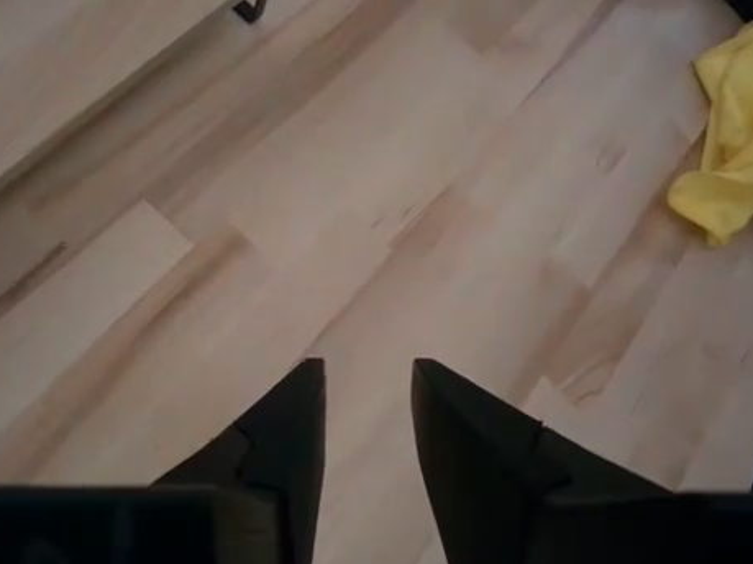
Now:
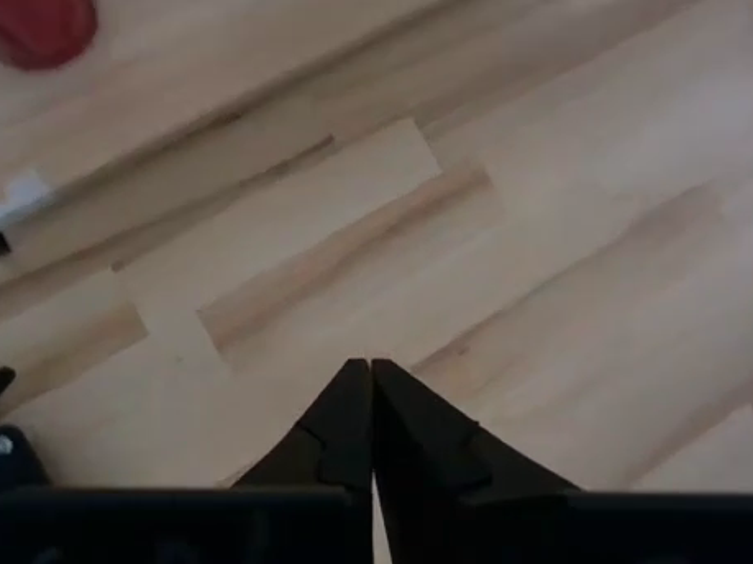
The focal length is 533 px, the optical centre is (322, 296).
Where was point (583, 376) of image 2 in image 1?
[391, 401]
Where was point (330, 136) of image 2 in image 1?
[61, 243]
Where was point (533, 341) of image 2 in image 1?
[335, 385]
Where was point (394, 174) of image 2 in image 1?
[144, 262]
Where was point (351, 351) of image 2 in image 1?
[148, 461]
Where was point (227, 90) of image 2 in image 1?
out of view
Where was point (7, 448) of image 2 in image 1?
out of view
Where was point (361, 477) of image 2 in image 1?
on the gripper
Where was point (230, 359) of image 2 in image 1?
hidden
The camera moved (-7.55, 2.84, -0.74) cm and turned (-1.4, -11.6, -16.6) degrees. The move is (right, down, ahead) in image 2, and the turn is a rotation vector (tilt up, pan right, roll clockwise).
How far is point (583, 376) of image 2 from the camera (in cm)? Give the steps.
Match in image 1: (391, 401)
Lens distortion: small
With the camera's turn undone = (391, 401) rotated by (1.4, 11.6, 16.6) degrees = (470, 424)
Parallax in x = 470 − 583 = -113 px
Pixels from centre = 470 − 322 = 148 px
Depth = (focal length × move right − pixels from centre × move ahead) / parallax = (533 × (-7.55) − 148 × (-0.74)) / (-113) = (-4024.15 − (-109.52)) / (-113) = -3914.63 / (-113) = 34.6 cm
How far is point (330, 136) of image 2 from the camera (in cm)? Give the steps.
Match in image 1: (61, 243)
Lens distortion: small
With the camera's turn undone = (61, 243) rotated by (1.4, 11.6, 16.6) degrees = (208, 181)
Parallax in x = 208 − 330 = -122 px
Pixels from centre = 208 − 322 = -114 px
Depth = (focal length × move right − pixels from centre × move ahead) / parallax = (533 × (-7.55) − (-114) × (-0.74)) / (-122) = (-4024.15 − 84.36) / (-122) = -4108.51 / (-122) = 33.7 cm
